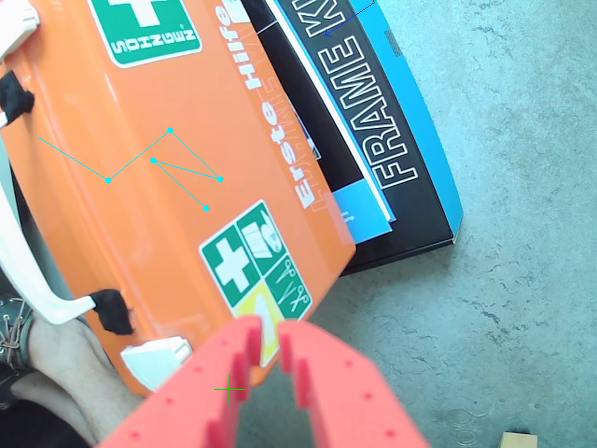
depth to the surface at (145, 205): 14 cm
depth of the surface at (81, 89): 13 cm
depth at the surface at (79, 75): 13 cm
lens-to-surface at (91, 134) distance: 13 cm
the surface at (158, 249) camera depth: 14 cm
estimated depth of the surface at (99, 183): 13 cm
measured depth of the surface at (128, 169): 13 cm
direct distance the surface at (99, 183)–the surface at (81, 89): 3 cm
